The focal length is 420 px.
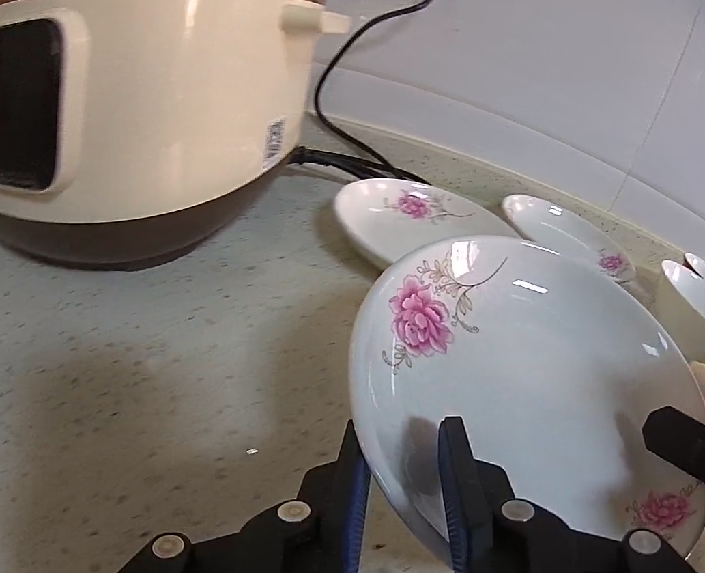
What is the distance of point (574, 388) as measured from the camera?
0.152 metres

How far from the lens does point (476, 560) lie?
60mm

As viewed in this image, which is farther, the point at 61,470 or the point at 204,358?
the point at 204,358

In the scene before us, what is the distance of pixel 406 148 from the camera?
431mm

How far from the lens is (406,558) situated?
127mm

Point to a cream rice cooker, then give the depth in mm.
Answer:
[135,76], 150 mm

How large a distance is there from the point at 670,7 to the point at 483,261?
0.426 m

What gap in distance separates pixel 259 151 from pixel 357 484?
0.207 metres

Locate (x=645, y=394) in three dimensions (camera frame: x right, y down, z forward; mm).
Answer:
(123, 44, 143)

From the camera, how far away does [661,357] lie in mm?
144

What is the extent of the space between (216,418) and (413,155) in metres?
0.354

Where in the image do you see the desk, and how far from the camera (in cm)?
(67, 431), 13.4 cm

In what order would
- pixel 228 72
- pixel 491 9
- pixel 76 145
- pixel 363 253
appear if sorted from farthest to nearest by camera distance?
1. pixel 491 9
2. pixel 363 253
3. pixel 228 72
4. pixel 76 145

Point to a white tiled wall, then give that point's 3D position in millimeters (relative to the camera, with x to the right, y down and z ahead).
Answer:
(580, 76), at (231, -228, 359)

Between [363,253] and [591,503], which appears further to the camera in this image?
[363,253]

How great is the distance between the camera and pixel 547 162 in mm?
416

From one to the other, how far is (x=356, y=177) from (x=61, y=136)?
264mm

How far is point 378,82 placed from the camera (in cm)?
40.8

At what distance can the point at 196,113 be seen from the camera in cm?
18.2

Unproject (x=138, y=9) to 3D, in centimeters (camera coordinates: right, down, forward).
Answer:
(-9.3, -11.7, 13.3)
